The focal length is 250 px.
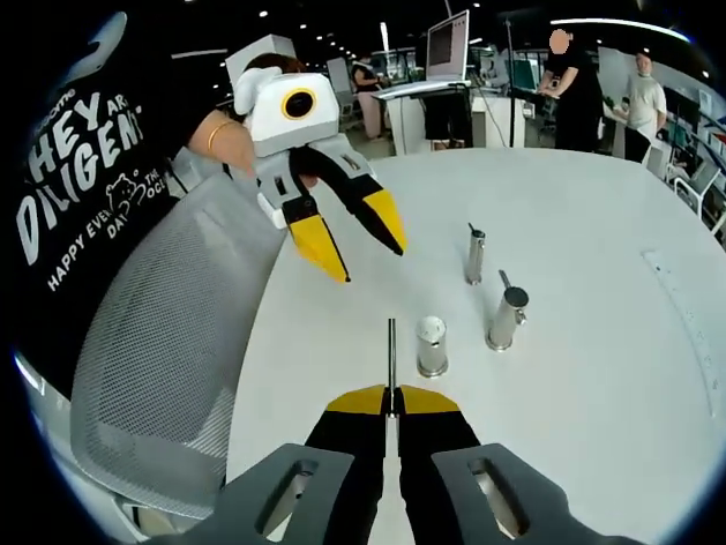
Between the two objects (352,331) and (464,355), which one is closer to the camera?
(464,355)

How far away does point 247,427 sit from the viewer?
17.6 centimetres

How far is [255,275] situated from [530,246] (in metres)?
0.38

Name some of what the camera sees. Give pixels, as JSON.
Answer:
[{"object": "cotter pin", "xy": [390, 348]}]

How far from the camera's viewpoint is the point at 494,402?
15.0 centimetres

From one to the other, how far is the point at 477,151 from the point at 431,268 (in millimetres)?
419

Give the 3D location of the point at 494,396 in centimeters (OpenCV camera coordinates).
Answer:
(10.1, 9.7, 15.3)

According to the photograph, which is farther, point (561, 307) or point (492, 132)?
point (492, 132)

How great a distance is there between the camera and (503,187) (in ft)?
1.17

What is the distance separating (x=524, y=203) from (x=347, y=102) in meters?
4.59

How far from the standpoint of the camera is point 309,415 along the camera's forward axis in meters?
0.18

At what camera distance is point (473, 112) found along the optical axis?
61.53 inches

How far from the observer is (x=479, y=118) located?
5.158 feet

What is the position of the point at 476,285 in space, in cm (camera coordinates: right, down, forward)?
(11.6, 1.3, 23.4)

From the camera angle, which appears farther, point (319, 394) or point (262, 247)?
point (262, 247)

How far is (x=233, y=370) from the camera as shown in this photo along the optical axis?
285 mm

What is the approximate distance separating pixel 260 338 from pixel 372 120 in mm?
3702

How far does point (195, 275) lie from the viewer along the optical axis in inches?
10.42
